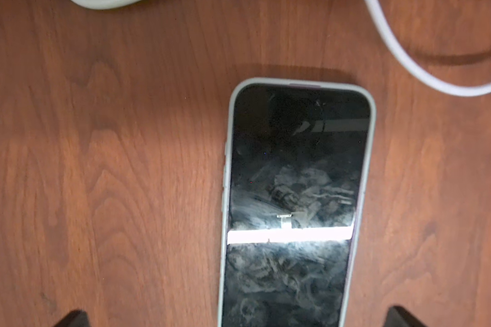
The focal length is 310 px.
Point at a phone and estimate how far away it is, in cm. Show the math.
Location: (299, 126)
Opposite edges: (222, 209), (358, 223)
Size in pixels = √((358 − 222)² + (223 − 209)²) = 137 px
Physical size ≈ 7.4 cm
Distance = focal length × physical size / size in pixels = 310 × 7.4 / 137 = 16.7 cm
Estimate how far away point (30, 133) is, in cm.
17.1
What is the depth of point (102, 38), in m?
0.16
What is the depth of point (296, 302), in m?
0.18
